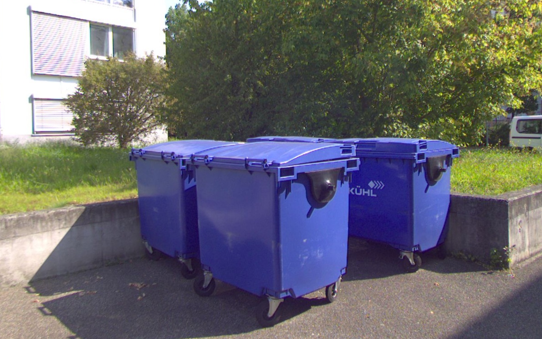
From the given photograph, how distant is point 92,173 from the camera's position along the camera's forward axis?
7455 millimetres

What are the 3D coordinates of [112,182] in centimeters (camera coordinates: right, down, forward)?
(-236, 18, 665)

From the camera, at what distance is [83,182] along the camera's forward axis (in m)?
6.59

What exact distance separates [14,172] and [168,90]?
4.14 metres

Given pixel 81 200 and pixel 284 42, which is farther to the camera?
pixel 284 42

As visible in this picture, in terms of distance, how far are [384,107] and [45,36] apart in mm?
13215

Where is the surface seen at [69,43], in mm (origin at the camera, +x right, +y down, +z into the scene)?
(-7789, -4668, 16757)

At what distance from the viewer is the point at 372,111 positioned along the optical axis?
9.17 meters

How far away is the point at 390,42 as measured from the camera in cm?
840

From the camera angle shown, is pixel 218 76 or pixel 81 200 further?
pixel 218 76

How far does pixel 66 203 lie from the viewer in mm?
4997

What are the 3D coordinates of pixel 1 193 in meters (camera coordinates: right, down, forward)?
(-3.47, 0.29, 5.71)

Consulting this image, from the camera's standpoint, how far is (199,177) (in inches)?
160

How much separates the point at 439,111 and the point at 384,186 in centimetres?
762

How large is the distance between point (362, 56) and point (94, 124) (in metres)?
8.88

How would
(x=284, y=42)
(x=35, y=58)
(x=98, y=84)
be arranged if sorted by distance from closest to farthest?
(x=284, y=42), (x=98, y=84), (x=35, y=58)

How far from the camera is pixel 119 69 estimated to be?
13531mm

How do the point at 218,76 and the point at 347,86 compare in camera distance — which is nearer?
the point at 218,76

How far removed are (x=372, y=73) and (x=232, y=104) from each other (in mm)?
3120

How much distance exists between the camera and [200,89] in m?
9.73

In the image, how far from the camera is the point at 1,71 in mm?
15098

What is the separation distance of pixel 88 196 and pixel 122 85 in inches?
344

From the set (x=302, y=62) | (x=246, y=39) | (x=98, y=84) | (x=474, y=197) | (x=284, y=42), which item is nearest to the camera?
(x=474, y=197)
